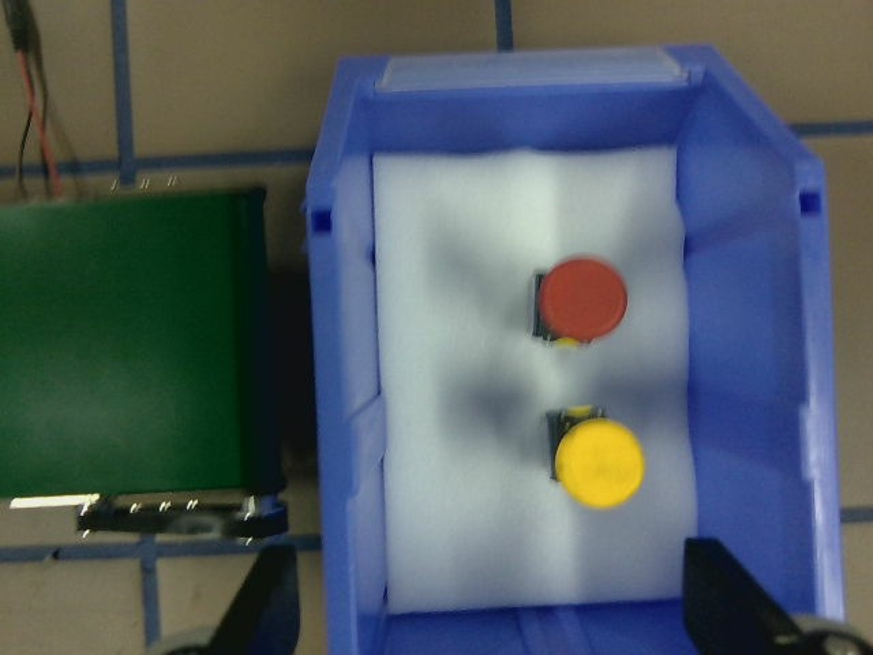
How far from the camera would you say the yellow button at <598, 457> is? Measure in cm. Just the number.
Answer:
27
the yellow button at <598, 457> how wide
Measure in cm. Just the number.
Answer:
4
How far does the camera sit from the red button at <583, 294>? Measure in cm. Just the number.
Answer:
27
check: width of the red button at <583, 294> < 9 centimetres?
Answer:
Yep.
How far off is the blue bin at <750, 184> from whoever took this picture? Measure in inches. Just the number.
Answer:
11
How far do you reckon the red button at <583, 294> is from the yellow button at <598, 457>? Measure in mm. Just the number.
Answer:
71
